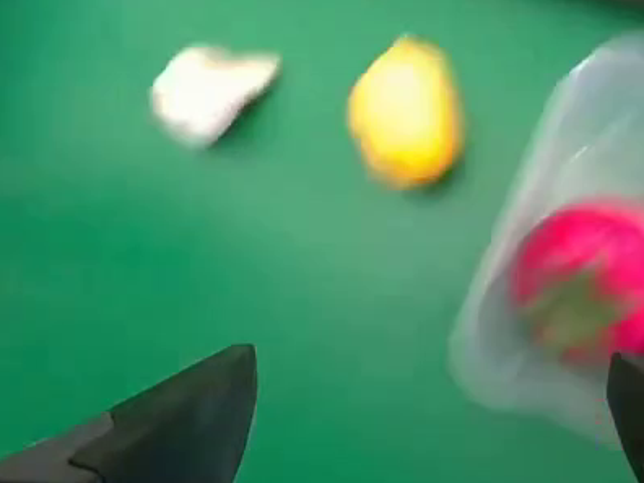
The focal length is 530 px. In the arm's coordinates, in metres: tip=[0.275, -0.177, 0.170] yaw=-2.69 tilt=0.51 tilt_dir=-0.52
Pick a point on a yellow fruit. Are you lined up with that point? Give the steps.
Yellow fruit: pixel (404, 103)
Spot straight below the gripper: (509, 331)
Gap right in the picture ≈ -0.043 m
Gap up in the picture ≈ 0.110 m
Picture right, in the arm's axes = (cos(yaw), sin(yaw)) = (cos(-2.69), sin(-2.69)) = (-0.900, -0.436)
Picture up, in the arm's axes = (-sin(yaw), cos(yaw)) = (0.436, -0.900)
Move = gap right × picture right + gap up × picture up = -0.043 × (-0.900, -0.436) + 0.110 × (0.436, -0.900) = (0.087, -0.080) m
Goal = tip + move = (0.275, -0.177) + (0.087, -0.080) = (0.362, -0.257) m
Length of the move = √(0.087² + (-0.080)²) = 0.118 m
Lined up (within 0.02 m)? 0.118 ≥ 0.02, so no
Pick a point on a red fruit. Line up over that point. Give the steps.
Red fruit: pixel (599, 275)
Spot straight below the gripper: (509, 331)
Gap right in the picture ≈ 0.039 m
Gap up in the picture ≈ 0.026 m
Picture right, in the arm's axes = (cos(yaw), sin(yaw)) = (cos(-2.69), sin(-2.69)) = (-0.900, -0.436)
Picture up, in the arm's axes = (-sin(yaw), cos(yaw)) = (0.436, -0.900)
Move = gap right × picture right + gap up × picture up = 0.039 × (-0.900, -0.436) + 0.026 × (0.436, -0.900) = (-0.024, -0.040) m
Goal = tip + move = (0.275, -0.177) + (-0.024, -0.040) = (0.251, -0.217) m
Length of the move = √((-0.024)² + (-0.040)²) = 0.047 m
Lined up already (within 0.02 m)? 0.047 ≥ 0.02, so no
